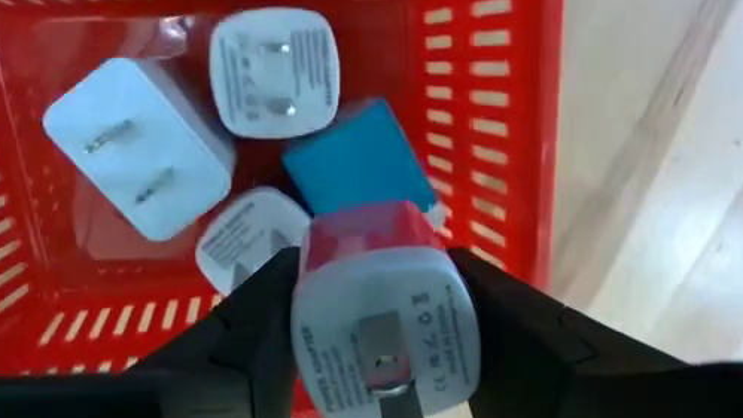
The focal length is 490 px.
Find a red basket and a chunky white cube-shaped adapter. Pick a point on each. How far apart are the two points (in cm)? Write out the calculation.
Red basket: pixel (2, 11), depth ~ 12.7 cm
Chunky white cube-shaped adapter: pixel (134, 134), depth ~ 10.4 cm
Offset in the image plane ~ 5.8 cm
Depth offset = 12.7 - 10.4 = 2.3 cm
Total distance = sqrt(offset in the image plane**2 + depth offset**2) = sqrt(5.8**2 + 2.3**2) = 6.2 cm
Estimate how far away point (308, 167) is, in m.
0.119
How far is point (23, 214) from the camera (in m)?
0.144
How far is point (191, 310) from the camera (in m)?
0.149
